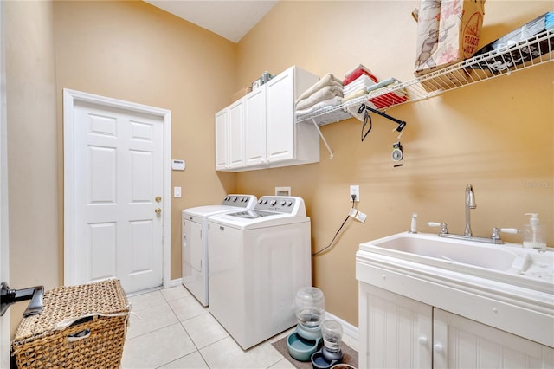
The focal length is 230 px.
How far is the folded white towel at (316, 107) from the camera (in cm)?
162.6
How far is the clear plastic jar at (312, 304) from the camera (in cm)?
183.5
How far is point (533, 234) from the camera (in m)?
0.969
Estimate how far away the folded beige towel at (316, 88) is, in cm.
166.0
